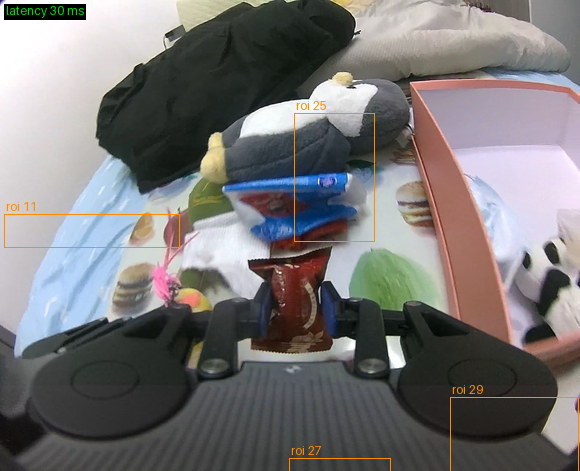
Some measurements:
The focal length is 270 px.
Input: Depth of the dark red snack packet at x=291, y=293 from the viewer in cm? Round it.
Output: 13 cm
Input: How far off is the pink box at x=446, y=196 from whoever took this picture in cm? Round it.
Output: 22 cm
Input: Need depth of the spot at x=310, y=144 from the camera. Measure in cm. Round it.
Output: 34 cm
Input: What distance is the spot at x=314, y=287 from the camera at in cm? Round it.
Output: 14 cm
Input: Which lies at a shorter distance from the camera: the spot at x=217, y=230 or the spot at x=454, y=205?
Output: the spot at x=454, y=205
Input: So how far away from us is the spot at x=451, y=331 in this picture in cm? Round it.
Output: 7 cm
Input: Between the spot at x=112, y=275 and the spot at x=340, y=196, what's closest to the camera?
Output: the spot at x=340, y=196
